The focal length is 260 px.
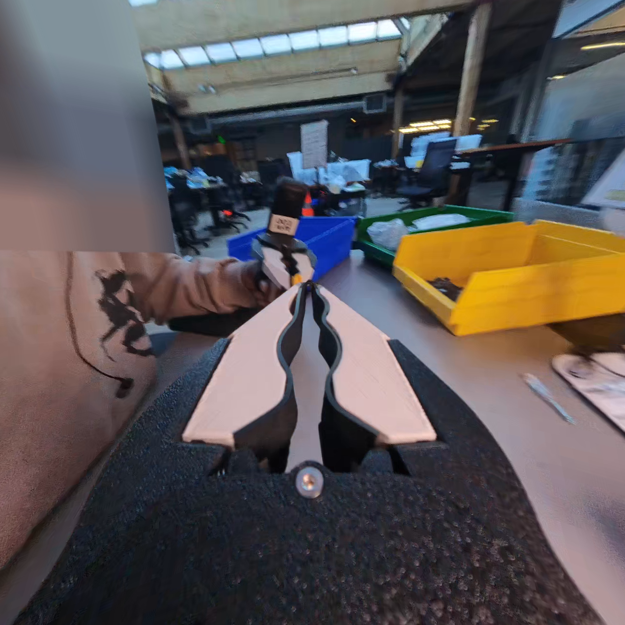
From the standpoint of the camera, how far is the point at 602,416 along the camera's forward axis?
24.9 cm

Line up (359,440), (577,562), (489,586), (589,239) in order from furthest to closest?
(589,239), (577,562), (359,440), (489,586)

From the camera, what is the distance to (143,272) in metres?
0.427

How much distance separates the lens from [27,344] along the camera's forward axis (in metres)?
0.214

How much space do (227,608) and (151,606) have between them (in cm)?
1.1

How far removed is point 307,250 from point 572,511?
1.198 ft

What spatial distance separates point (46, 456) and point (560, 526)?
0.380 m

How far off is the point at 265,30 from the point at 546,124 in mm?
4866

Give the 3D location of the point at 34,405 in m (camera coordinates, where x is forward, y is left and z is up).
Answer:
(0.208, 0.221, -0.073)

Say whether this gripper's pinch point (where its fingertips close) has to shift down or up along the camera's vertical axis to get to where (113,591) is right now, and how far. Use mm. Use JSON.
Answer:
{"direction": "down", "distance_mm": 56}

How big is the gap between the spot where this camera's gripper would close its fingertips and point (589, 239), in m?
0.542

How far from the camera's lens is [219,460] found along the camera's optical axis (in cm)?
5.9

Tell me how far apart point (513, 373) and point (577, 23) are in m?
6.536

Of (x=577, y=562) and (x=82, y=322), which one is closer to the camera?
(x=577, y=562)

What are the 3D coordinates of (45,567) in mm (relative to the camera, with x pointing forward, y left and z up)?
(184, 187, -179)

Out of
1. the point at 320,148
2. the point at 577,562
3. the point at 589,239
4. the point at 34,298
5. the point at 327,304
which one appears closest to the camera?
the point at 327,304

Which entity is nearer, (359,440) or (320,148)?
(359,440)

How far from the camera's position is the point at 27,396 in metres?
0.205

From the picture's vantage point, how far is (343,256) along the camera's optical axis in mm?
714

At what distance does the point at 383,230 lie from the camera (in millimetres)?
566

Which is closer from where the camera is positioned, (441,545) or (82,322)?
(441,545)

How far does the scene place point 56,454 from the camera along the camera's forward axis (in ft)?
0.691

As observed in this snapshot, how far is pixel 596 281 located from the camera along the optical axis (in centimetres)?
34.6

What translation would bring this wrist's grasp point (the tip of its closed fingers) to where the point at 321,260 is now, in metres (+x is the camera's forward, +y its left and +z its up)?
(0.447, -0.021, 0.105)

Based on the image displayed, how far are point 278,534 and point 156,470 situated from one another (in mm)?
31

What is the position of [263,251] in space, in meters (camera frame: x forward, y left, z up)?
(0.341, 0.064, 0.079)

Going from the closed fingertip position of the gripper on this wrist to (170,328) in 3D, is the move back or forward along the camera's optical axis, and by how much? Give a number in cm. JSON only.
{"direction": "forward", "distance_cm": 32.7}
